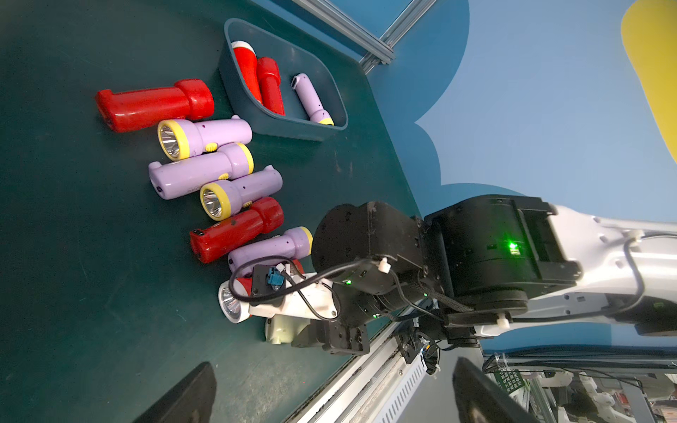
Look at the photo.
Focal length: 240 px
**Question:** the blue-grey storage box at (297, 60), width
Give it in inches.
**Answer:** 10.0 in

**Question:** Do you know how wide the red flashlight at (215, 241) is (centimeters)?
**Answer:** 3.6 cm

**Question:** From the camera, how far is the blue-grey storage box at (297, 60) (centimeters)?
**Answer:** 48.6 cm

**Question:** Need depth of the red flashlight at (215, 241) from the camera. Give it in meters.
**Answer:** 0.275 m

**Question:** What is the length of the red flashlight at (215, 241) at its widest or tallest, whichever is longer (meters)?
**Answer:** 0.119 m

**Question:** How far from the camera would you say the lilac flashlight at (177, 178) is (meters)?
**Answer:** 0.264 m

